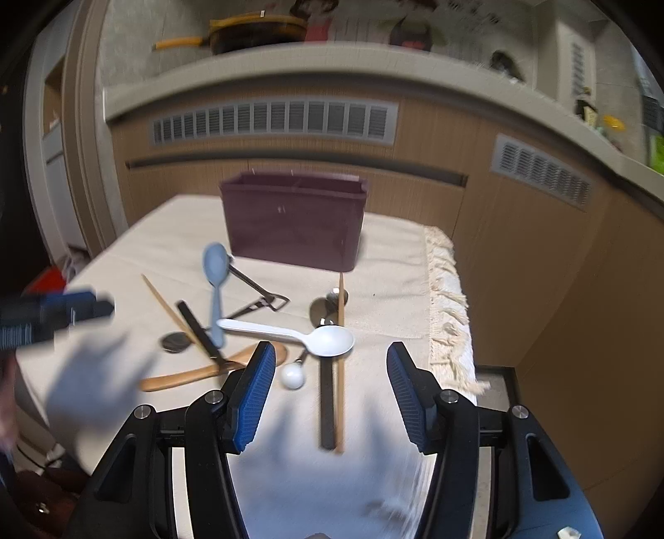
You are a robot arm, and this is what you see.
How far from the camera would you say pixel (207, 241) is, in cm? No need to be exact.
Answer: 38
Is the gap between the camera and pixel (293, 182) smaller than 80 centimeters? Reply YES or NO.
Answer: YES.
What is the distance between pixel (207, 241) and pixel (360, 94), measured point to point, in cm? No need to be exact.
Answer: 37
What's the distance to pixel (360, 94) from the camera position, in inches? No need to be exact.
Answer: 14
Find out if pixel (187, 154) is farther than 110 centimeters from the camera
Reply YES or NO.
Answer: NO.
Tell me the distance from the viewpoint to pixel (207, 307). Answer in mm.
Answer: 270
